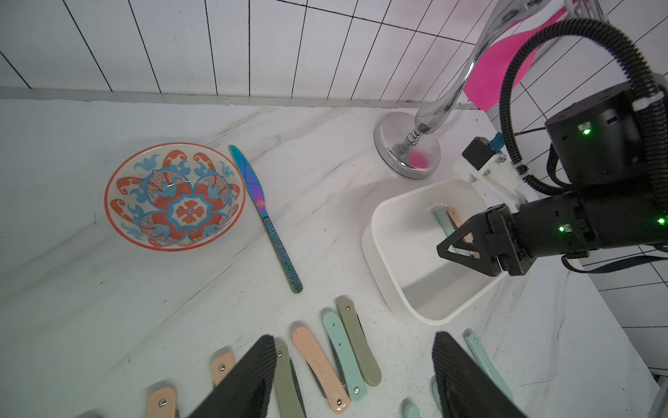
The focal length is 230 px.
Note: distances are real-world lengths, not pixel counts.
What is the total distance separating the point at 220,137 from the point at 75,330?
25.5 cm

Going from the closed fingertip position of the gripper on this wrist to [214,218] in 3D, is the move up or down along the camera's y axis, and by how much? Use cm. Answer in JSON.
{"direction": "up", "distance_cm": 4.0}

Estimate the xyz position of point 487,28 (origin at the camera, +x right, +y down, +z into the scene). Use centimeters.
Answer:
(18.5, -22.3, 30.6)

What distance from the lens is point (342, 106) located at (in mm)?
505

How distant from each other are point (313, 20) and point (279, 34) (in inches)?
2.27

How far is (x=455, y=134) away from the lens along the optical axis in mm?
587

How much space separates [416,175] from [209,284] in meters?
0.381

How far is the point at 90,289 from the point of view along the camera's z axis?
0.760 ft

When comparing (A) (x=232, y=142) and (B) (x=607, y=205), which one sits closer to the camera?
(B) (x=607, y=205)

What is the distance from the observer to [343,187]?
1.297 feet

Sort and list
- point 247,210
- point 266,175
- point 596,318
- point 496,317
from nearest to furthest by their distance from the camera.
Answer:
point 247,210
point 266,175
point 496,317
point 596,318

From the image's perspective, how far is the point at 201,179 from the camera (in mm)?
297

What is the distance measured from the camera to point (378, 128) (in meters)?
0.470

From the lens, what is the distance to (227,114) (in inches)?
14.66

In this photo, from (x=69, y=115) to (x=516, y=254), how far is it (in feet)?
1.762

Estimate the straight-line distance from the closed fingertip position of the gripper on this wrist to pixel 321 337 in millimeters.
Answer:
218

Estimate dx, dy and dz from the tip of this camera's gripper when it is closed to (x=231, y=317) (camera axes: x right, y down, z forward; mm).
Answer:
(-128, 63, 168)

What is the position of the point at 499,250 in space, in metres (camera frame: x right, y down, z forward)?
(0.164, 0.040, 0.252)

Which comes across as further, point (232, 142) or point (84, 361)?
point (232, 142)

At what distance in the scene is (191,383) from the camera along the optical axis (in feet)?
0.755

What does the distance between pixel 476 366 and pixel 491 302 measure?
421 millimetres

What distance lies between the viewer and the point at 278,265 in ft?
1.001

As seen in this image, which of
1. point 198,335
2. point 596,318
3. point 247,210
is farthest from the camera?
point 596,318

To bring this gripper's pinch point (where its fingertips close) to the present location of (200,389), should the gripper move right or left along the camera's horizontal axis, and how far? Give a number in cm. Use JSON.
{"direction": "left", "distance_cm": 14.3}

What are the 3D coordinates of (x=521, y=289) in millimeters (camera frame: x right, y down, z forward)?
(337, 143, 450)

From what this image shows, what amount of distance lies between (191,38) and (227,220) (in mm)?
252

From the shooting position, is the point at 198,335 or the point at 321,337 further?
the point at 321,337
